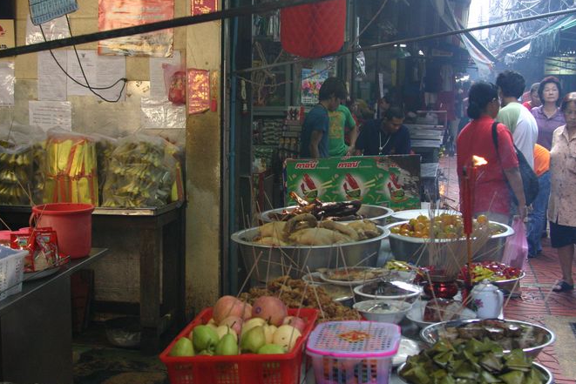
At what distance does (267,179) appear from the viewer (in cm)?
846

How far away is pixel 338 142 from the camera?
893cm

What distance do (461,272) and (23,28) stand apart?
5.16 m

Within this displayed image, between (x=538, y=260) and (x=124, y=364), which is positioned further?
(x=538, y=260)

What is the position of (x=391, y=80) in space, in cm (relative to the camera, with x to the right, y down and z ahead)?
(300, -323, 1805)

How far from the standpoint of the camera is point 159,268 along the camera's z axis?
5.78 m

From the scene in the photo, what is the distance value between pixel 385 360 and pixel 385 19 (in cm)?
1374

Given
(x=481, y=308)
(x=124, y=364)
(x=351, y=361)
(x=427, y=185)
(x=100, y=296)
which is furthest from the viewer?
(x=427, y=185)

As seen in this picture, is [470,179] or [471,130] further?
[471,130]

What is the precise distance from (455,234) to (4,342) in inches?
121

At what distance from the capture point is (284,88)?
10179 mm

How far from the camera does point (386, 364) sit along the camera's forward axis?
8.16ft

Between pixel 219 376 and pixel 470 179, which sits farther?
pixel 470 179

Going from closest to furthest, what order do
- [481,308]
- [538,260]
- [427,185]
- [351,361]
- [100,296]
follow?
[351,361], [481,308], [100,296], [538,260], [427,185]

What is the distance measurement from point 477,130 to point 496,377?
3943 millimetres

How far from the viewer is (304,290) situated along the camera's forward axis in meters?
3.33

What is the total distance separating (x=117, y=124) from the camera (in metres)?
6.52

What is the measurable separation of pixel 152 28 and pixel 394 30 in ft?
41.9

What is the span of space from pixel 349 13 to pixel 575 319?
8.01 meters

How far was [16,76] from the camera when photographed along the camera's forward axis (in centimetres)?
658

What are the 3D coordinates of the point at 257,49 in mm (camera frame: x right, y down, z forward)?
(-404, -1888, 8165)

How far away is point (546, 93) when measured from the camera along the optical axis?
30.5 feet

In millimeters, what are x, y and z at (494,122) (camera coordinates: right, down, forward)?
(2005, -678, 6090)
